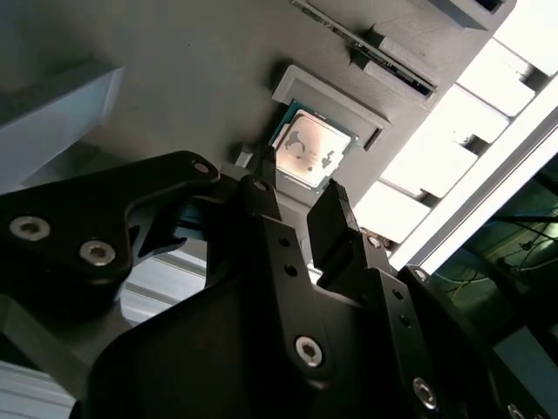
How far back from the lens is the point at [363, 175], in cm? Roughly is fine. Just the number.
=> 19
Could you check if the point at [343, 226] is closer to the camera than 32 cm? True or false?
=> True
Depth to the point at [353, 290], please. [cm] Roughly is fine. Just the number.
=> 11
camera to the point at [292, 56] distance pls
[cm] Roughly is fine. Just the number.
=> 16
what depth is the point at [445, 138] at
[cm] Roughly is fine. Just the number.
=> 19
